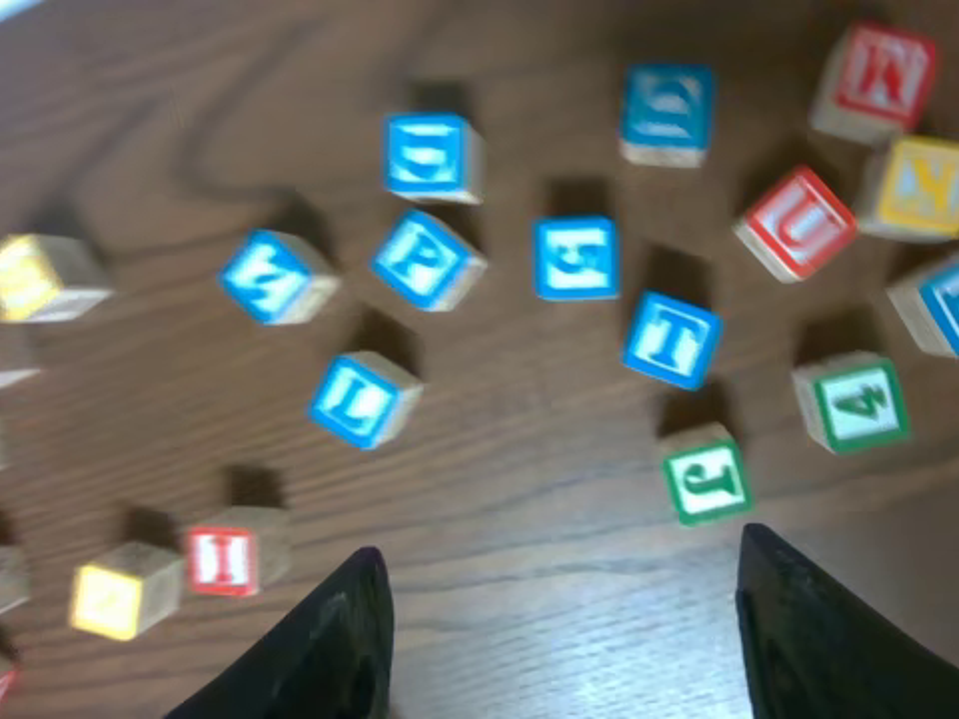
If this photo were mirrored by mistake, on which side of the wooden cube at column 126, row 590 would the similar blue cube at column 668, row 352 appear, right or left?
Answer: left
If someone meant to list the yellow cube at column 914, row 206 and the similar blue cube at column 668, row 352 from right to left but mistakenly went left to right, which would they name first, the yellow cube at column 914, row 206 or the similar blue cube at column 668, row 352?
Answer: the similar blue cube
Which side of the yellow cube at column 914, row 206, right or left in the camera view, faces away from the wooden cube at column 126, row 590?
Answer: right
